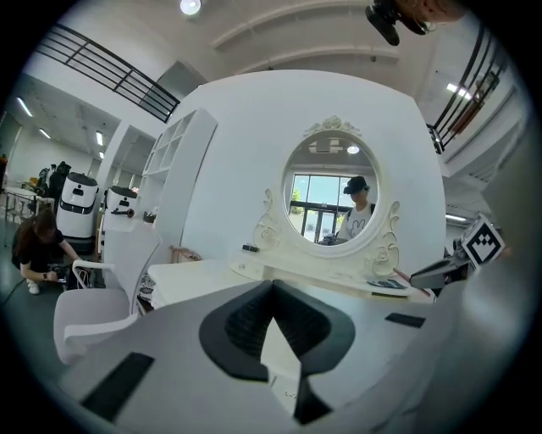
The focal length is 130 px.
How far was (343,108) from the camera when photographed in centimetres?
55.5

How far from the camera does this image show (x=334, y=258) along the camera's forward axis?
466 mm

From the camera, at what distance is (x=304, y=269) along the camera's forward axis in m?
0.453

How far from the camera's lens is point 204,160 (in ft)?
3.291

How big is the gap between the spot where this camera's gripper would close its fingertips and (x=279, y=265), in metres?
0.374

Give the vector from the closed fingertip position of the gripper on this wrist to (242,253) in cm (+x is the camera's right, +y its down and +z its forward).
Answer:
(-12.5, 11.8, 43.4)

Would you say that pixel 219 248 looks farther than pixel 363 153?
Yes

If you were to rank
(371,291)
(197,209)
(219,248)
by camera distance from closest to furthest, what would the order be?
1. (371,291)
2. (219,248)
3. (197,209)

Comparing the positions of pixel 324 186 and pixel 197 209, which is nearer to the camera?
pixel 324 186

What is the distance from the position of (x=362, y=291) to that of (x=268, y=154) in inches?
30.14

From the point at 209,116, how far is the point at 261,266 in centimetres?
132.1

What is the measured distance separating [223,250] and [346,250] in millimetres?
650

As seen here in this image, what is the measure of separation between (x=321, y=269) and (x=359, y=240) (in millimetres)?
189

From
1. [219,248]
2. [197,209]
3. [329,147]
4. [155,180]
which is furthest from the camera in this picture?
[155,180]

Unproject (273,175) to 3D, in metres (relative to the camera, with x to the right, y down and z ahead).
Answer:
(0.021, -0.209, 0.664)

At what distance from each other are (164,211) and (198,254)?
0.407m

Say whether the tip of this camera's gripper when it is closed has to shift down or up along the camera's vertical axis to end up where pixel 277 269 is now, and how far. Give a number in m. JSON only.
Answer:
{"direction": "down", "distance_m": 0.157}

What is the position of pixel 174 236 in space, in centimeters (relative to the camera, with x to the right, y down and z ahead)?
(-75.9, 18.2, 87.6)

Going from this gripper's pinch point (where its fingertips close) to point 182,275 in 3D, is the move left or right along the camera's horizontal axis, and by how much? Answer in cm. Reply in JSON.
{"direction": "left", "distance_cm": 30.3}

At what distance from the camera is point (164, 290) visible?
0.824 feet

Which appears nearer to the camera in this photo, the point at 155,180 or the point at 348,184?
the point at 348,184

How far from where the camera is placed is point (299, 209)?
60.1 centimetres

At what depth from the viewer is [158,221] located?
75.1cm

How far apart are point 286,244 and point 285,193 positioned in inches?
9.91

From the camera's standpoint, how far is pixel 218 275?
0.440 metres

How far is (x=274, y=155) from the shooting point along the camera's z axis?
686 mm

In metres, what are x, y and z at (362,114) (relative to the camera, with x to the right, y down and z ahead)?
(0.524, -0.562, 0.508)
